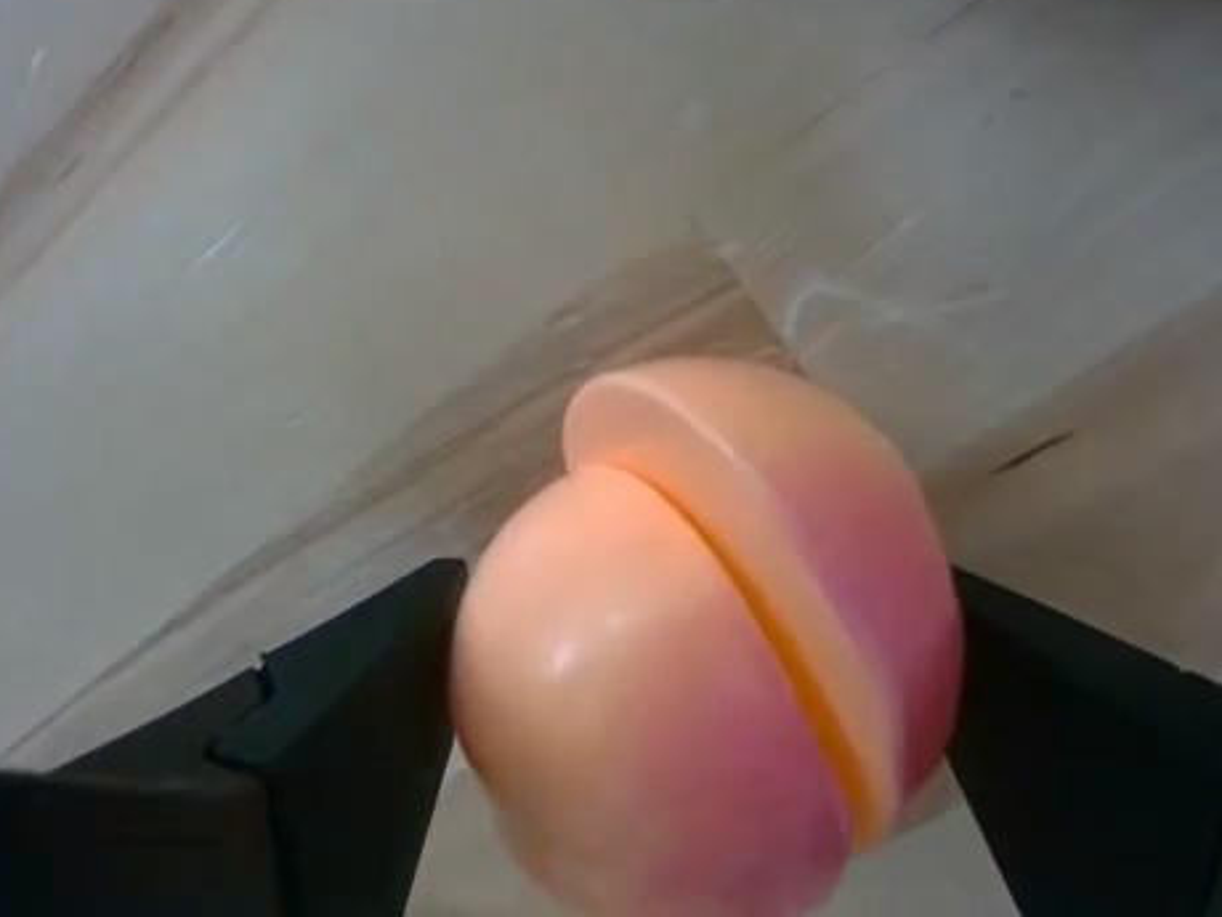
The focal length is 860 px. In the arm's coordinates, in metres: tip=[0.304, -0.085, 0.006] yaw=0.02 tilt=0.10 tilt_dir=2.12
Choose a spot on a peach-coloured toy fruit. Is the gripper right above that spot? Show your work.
Peach-coloured toy fruit: pixel (699, 628)
Going straight down, the gripper lands at: (692, 597)
Gap right in the image ≈ 0.000 m
Gap up in the image ≈ 0.010 m, ignoring height (the point only appears below the landing spot because of the viewpoint)
Image right, in the arm's axes = (cos(yaw), sin(yaw)) = (cos(0.02), sin(0.02)) = (1.000, 0.020)
Image up, in the arm's axes = (-sin(yaw), cos(yaw)) = (-0.020, 1.000)
Move = gap right × image right + gap up × image up = 0.000 × (1.000, 0.020) + 0.010 × (-0.020, 1.000) = (0.000, 0.010) m
Goal = tip + move = (0.304, -0.085) + (0.000, 0.010) = (0.304, -0.075) m
Length of the move = √(0.000² + 0.010²) = 0.010 m
Lined up (within 0.02 m)? 0.010 < 0.02, so yes
